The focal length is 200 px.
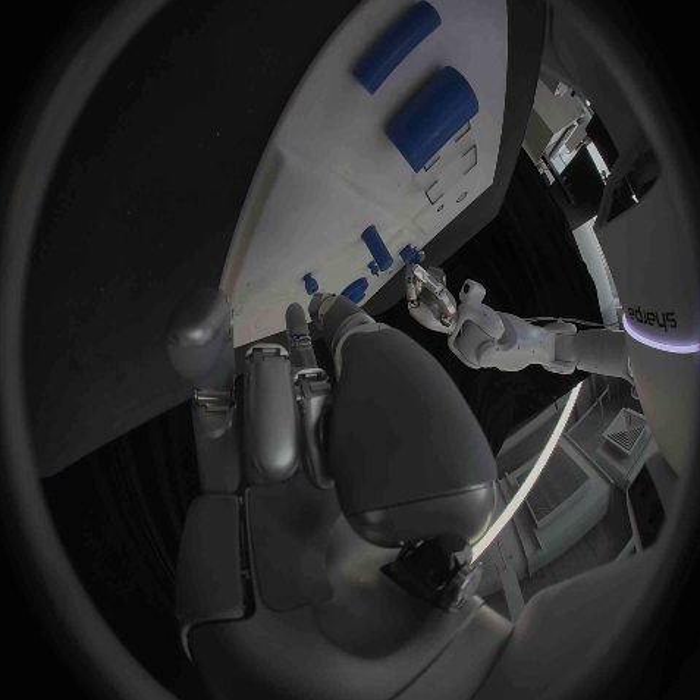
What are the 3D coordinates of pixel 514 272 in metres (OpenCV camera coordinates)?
(1.145, -0.430, 1.061)

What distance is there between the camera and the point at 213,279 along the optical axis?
0.433 feet

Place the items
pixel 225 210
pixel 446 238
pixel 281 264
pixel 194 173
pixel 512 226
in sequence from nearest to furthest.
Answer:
pixel 194 173 < pixel 225 210 < pixel 281 264 < pixel 446 238 < pixel 512 226

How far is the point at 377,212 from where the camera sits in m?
0.17

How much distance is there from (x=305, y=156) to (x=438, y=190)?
0.15m

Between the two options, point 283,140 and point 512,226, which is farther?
point 512,226

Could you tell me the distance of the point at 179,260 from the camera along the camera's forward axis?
0.321 feet

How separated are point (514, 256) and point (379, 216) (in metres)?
1.45

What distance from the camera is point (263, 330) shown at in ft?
0.83

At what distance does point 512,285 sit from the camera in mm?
1088

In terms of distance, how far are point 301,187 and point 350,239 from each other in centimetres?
8.7

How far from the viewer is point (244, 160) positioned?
7.9cm

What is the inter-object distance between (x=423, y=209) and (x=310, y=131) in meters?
0.20

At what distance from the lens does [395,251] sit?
0.991ft

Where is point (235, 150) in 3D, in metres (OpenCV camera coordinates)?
(-0.058, -0.082, 0.071)

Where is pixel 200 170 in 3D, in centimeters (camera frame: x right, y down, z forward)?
(-7.6, -7.3, 6.7)

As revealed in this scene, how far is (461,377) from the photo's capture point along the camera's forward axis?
1116 millimetres

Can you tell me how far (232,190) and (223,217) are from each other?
17 mm

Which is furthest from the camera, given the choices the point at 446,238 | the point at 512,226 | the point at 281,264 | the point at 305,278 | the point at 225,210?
the point at 512,226

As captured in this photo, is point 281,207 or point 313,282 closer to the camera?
point 281,207

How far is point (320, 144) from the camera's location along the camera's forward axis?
0.09 m

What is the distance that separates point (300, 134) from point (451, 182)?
0.17m
